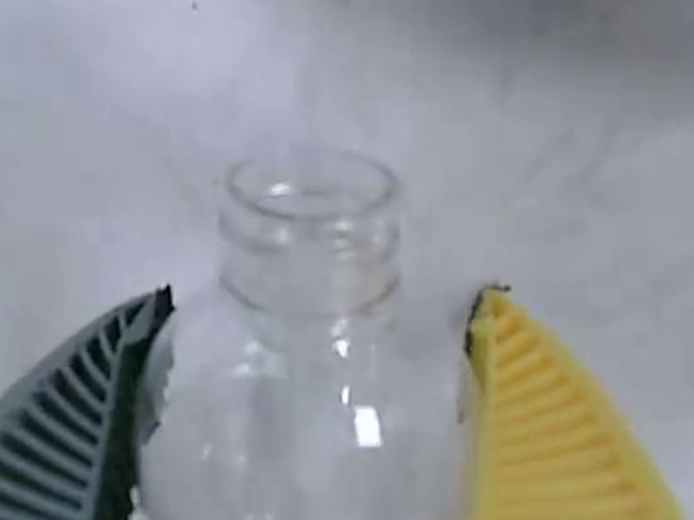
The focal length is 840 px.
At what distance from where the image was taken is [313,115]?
0.152 meters

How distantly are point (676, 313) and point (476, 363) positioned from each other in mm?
65

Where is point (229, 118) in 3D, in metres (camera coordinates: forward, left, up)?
(0.150, 0.021, 0.026)

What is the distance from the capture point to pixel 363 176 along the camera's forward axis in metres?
0.154

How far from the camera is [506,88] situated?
155 mm

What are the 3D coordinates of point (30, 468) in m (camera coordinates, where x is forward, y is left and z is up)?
(0.092, 0.035, -0.023)

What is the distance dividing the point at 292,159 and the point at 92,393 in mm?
62

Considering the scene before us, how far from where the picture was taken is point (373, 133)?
0.154 m

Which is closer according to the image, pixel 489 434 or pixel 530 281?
pixel 489 434

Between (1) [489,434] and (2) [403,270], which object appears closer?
(1) [489,434]

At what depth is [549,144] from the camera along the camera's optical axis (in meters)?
0.158

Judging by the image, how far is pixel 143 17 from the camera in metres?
0.145

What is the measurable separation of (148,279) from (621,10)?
0.099m

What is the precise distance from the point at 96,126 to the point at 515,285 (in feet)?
0.272

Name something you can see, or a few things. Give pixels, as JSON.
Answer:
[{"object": "clear bottle", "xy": [305, 373]}]

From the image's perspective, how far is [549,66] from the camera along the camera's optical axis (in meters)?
0.155

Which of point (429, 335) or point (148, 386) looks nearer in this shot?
point (148, 386)

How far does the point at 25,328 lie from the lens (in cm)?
15.3
